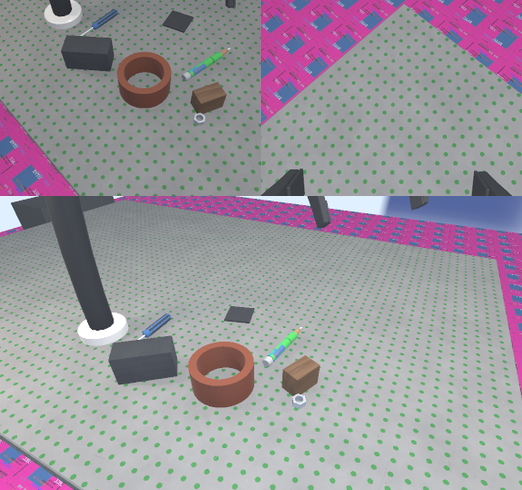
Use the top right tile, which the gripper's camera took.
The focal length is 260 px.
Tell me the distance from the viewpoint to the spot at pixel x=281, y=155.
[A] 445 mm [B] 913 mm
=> A
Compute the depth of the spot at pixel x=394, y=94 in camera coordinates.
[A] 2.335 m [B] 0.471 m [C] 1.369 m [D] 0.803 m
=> B
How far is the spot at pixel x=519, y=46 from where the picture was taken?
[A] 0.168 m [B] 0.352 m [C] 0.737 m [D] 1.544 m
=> D
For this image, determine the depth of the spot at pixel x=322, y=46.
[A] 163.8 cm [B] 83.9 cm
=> A
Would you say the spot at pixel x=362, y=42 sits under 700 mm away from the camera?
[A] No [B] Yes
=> B
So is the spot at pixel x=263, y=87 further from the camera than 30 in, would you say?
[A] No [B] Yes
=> B
